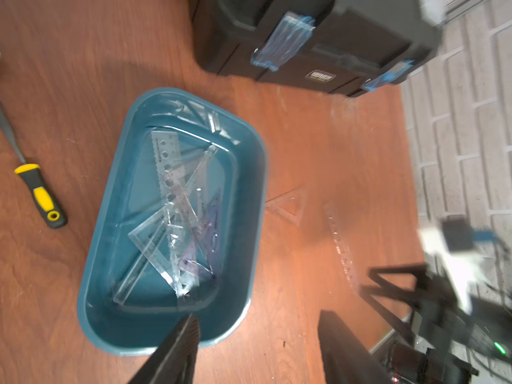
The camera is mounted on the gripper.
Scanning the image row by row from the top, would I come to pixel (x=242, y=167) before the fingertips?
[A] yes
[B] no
A
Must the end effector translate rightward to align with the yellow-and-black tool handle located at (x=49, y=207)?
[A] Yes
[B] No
B
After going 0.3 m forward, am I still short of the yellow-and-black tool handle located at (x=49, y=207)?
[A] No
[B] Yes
A
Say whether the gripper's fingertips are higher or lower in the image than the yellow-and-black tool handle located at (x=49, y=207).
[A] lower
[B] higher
A
